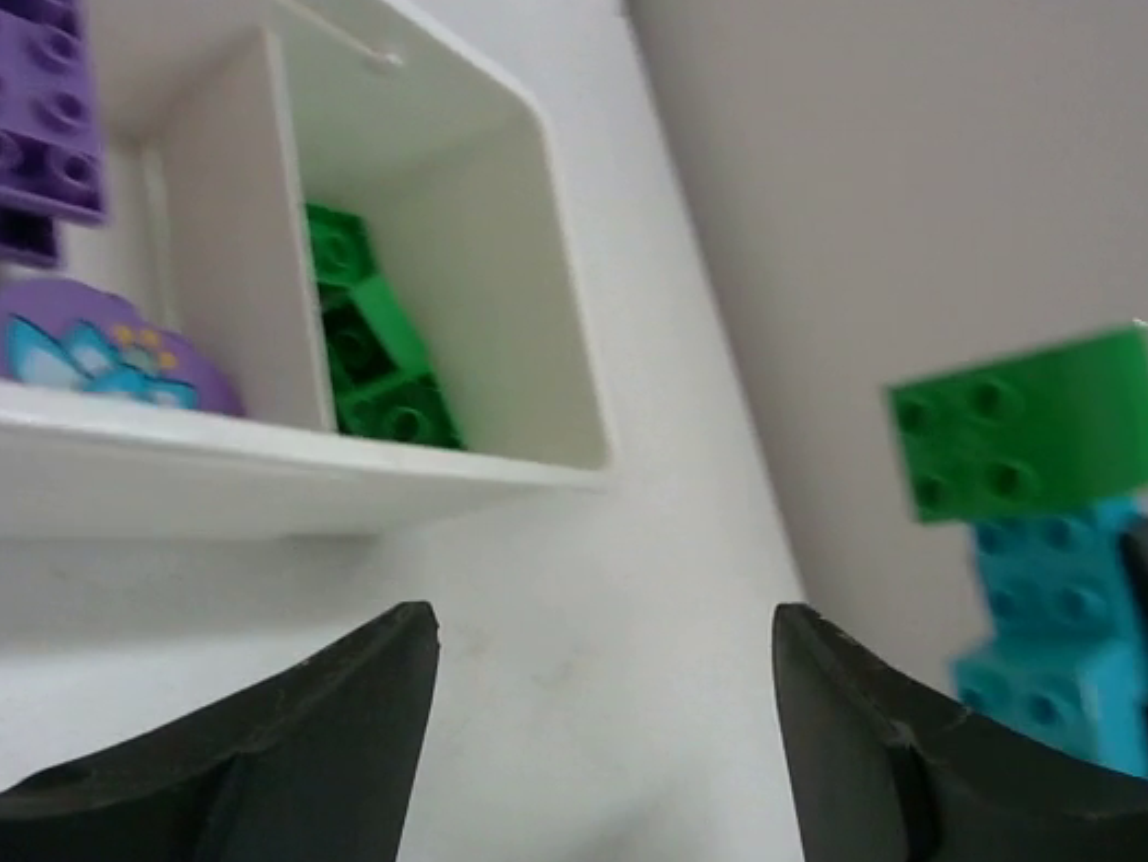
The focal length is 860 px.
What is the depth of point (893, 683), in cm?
10.3
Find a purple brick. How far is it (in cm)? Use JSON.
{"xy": [22, 147], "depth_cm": 18.6}
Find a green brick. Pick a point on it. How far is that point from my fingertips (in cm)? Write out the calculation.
Where the fingertips would meet: pixel (613, 620), depth ≈ 14.9 cm
Green brick: pixel (1059, 427), depth ≈ 16.1 cm
Ahead = object depth − fingertip depth = 16.1 − 14.9 = 1.2 cm
Right of the fingertips ≈ 8.4 cm
Down from the fingertips ≈ -3.5 cm
Straight-line distance = √(ahead² + right² + down²) = √(1.2² + 8.4² + (-3.5)²) = 9.2 cm
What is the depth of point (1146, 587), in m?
0.183
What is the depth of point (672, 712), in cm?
43.8
